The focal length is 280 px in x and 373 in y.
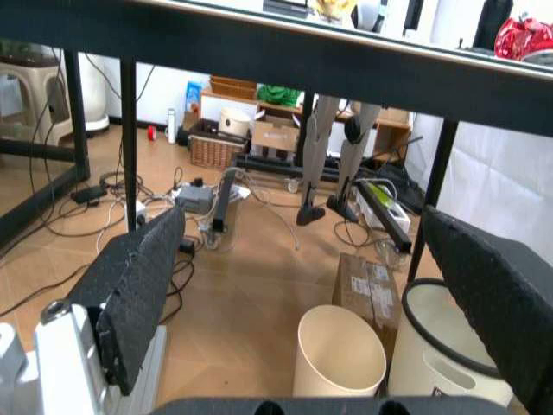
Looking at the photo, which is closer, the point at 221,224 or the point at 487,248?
the point at 487,248

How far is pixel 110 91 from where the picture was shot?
2.571 metres

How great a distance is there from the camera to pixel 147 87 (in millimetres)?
2585

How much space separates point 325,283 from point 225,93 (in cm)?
153.5

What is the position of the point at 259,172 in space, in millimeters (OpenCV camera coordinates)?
(-116, -209, 2263)

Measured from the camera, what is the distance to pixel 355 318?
0.799m

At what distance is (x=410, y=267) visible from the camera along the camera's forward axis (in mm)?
1176

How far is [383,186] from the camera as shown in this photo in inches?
84.25

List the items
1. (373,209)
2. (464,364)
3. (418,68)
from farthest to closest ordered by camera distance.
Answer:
(373,209)
(464,364)
(418,68)

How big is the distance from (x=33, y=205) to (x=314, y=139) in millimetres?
1361

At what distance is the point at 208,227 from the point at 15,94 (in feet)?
5.856

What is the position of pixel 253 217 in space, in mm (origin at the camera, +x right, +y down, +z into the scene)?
(-125, 47, 1723)

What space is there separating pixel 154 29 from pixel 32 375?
254 millimetres

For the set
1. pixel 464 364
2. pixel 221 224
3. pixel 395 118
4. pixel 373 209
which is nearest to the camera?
pixel 464 364

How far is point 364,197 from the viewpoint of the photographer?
1955 mm

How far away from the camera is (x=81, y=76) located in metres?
2.136

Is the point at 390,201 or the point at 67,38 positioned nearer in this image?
the point at 67,38

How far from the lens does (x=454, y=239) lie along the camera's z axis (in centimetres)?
9.8

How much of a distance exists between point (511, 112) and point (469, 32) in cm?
196.5

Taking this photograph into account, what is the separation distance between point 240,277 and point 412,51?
1.122 meters

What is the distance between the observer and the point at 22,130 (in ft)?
6.022

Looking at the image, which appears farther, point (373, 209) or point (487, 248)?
point (373, 209)

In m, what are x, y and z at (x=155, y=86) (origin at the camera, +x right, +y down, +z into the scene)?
(-1.098, -0.836, 2.591)
